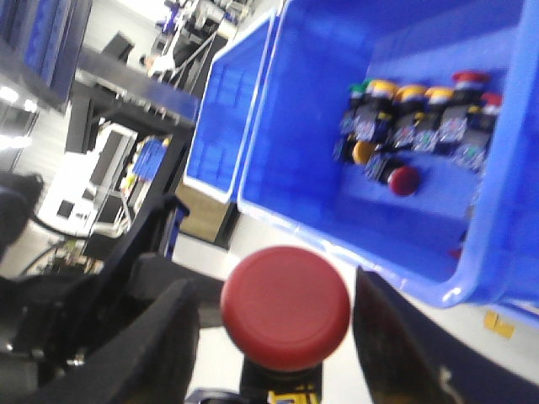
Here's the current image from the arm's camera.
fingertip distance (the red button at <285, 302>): 0.4 in
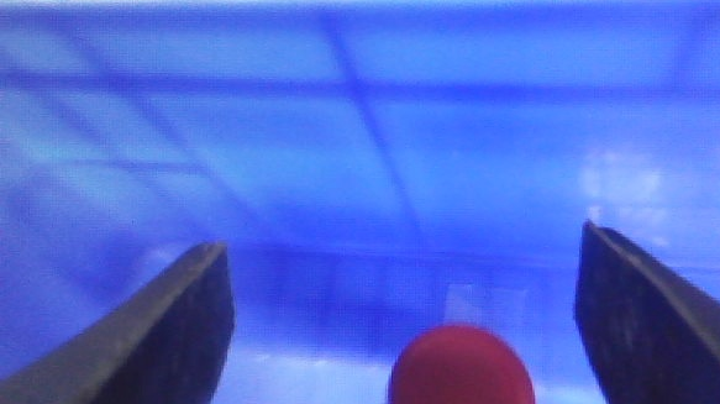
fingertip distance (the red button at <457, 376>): 2.3 in
